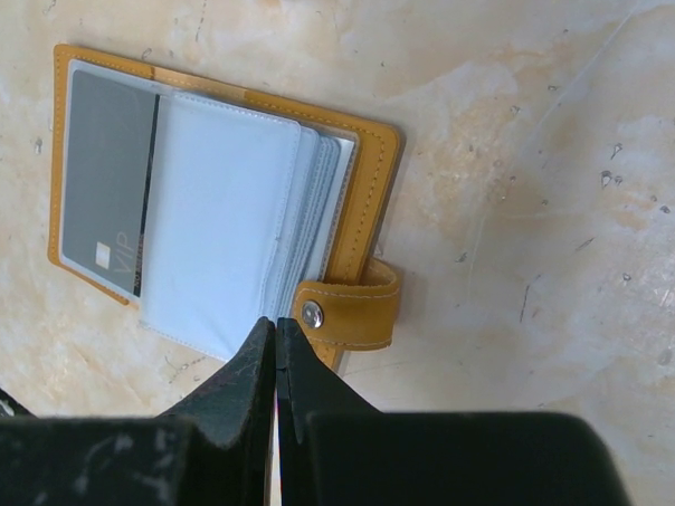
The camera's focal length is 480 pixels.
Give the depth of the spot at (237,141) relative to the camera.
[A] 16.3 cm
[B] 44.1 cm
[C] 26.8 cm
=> A
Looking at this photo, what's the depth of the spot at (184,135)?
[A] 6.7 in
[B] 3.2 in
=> A
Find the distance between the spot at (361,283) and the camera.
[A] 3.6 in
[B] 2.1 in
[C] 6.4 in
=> C
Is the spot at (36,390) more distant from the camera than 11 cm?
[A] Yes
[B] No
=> A
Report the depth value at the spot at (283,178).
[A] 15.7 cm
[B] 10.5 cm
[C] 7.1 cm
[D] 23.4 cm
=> A
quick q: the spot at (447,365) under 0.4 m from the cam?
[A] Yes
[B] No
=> A
